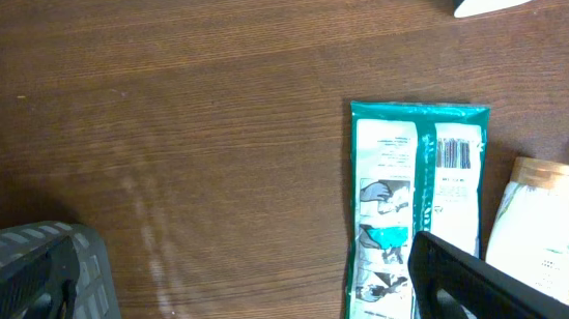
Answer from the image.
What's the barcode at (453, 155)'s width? 3.3 centimeters
